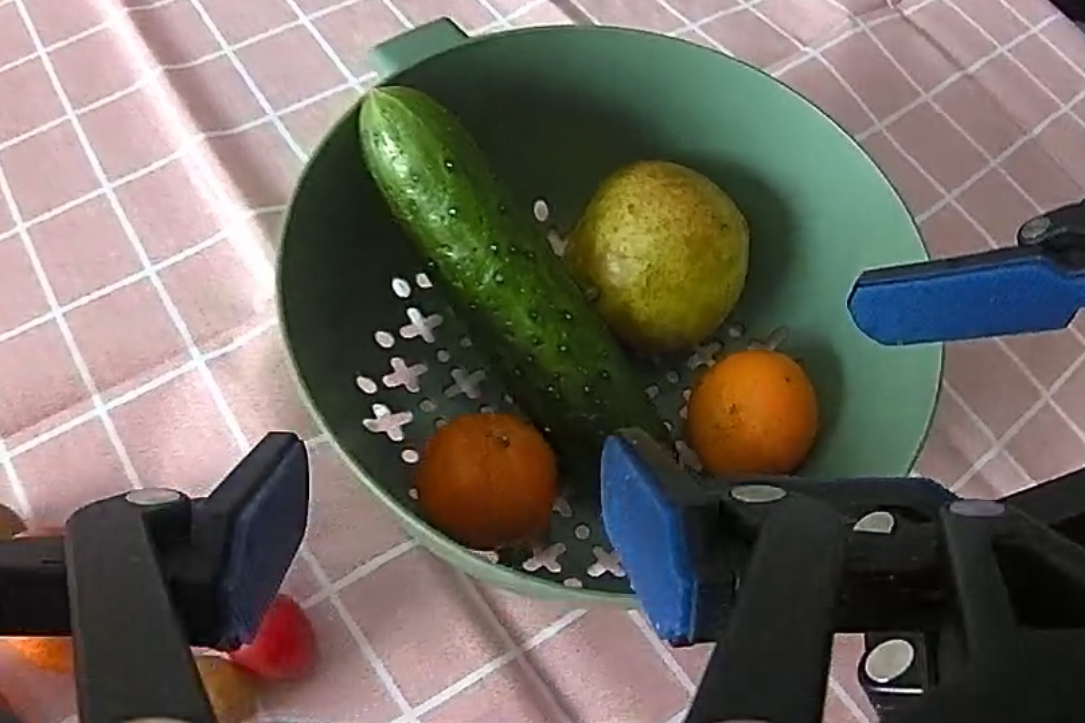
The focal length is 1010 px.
(1) To widen the gap between the cucumber and the yellow-green pear by moving only the cucumber, should it be shoved left or right in the image?
Solution: Left
(2) Turn this photo 90° to the right: does the yellow-green pear end up below or above the cucumber?
Solution: Below
